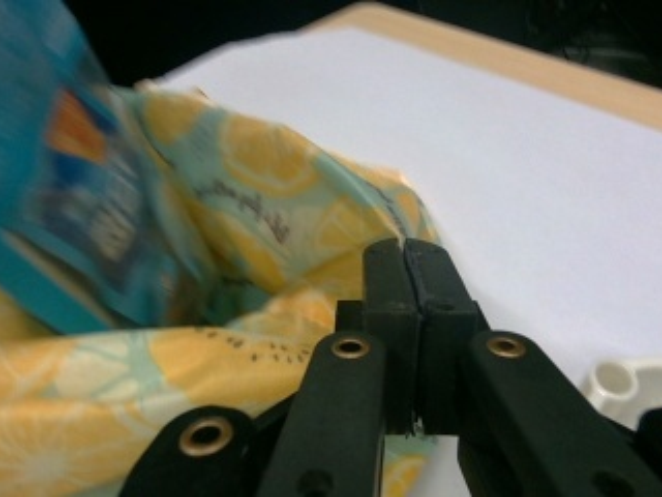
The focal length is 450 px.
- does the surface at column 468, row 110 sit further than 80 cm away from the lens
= no
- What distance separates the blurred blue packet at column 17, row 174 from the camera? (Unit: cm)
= 10.6
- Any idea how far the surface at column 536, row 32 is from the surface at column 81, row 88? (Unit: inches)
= 66.2
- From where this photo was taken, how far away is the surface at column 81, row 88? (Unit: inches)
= 5.6
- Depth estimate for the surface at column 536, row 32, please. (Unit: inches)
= 57.8
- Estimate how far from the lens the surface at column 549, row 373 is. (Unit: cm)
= 6.2
